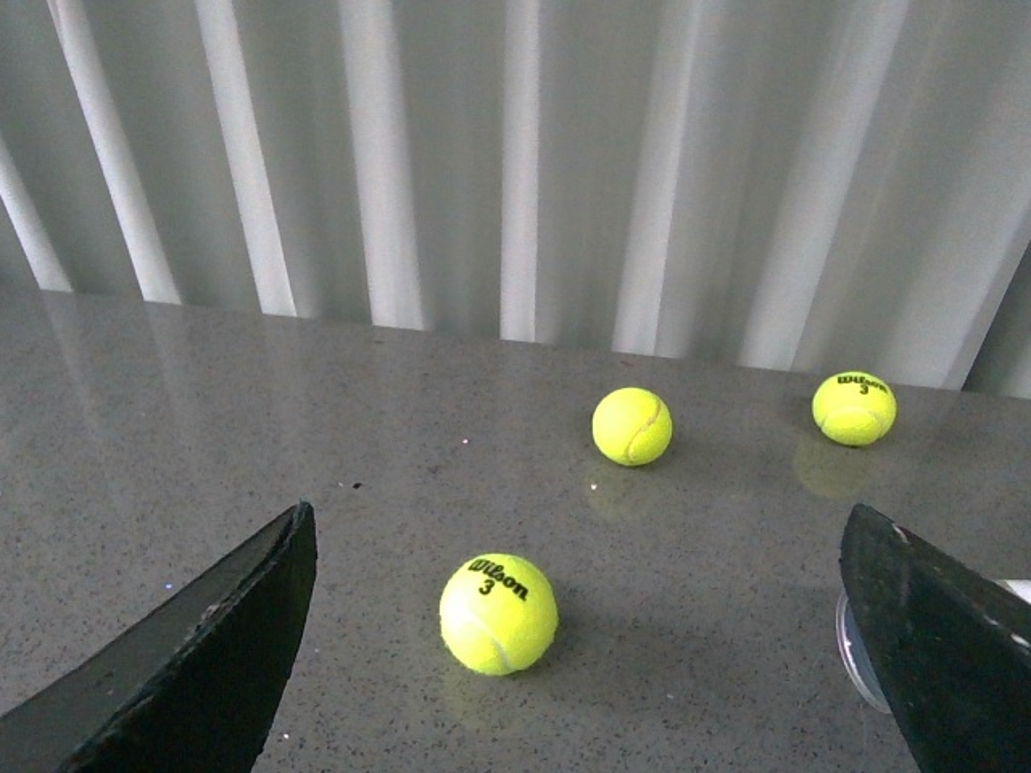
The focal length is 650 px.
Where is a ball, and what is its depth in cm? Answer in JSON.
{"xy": [500, 612], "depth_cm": 34.8}
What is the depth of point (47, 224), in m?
0.799
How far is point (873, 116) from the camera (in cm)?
56.9
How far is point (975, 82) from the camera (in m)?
0.554
